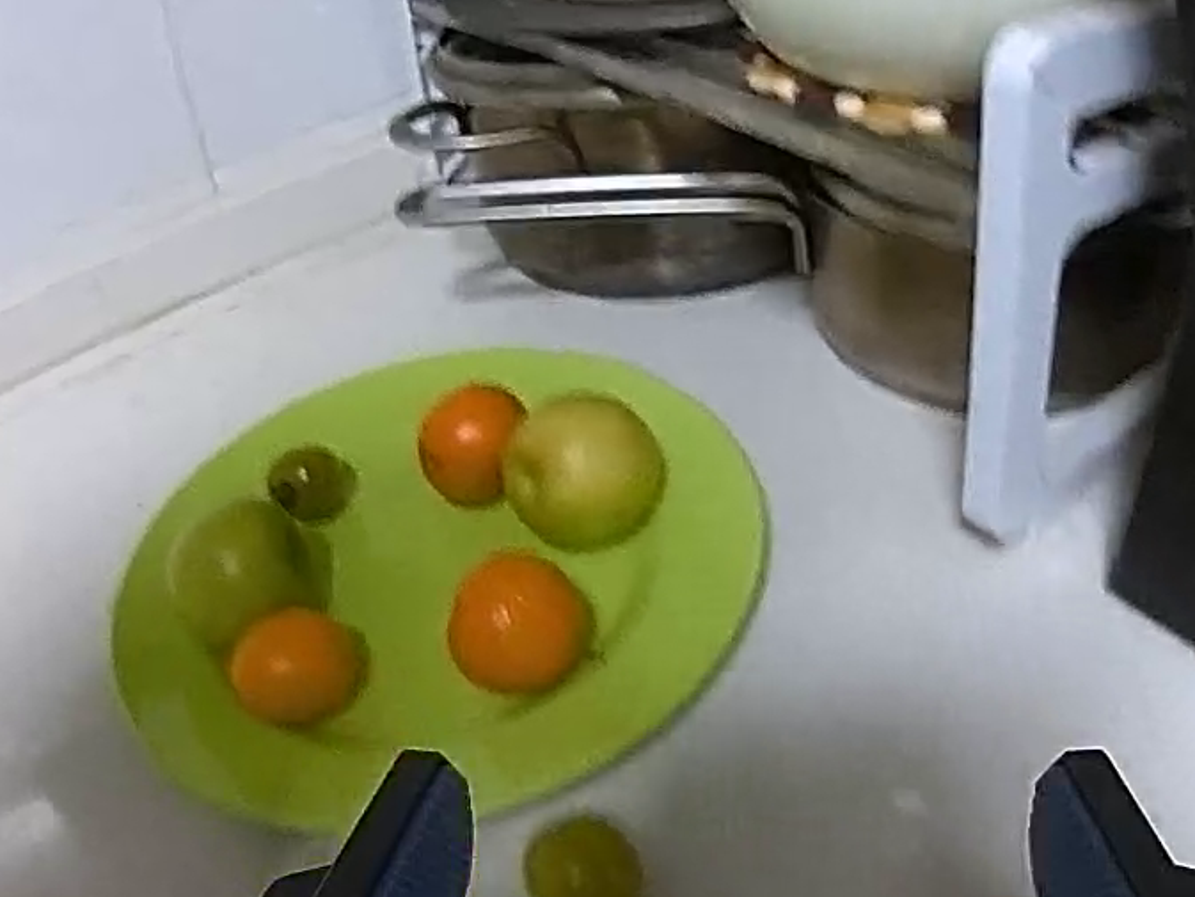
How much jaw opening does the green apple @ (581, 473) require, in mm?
50 mm.
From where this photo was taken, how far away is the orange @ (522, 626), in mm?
293 mm.
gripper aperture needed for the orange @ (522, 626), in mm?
40 mm.
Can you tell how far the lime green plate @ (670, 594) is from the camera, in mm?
328 mm.
